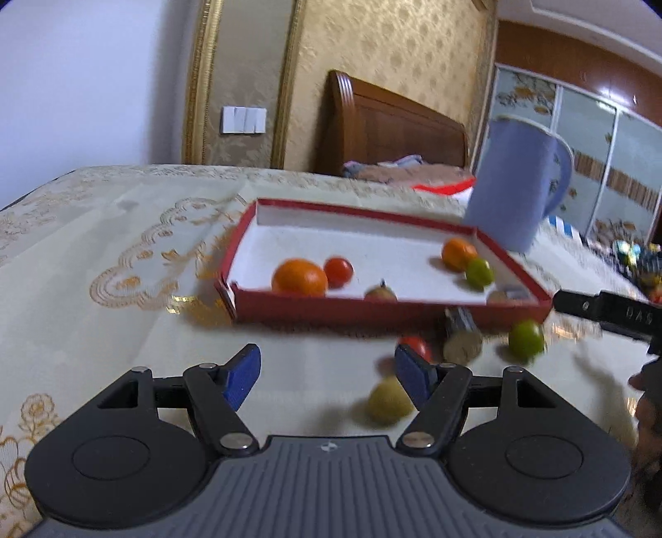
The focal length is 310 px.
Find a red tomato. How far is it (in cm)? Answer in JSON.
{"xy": [339, 270], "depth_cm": 27.5}
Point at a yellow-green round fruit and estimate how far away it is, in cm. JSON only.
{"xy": [389, 404], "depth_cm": 15.8}
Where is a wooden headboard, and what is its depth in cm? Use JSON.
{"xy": [371, 124], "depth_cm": 133.8}
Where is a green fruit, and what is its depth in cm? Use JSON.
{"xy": [479, 273], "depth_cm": 31.3}
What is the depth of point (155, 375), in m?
0.161
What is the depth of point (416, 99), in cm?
171.7
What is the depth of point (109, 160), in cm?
70.7
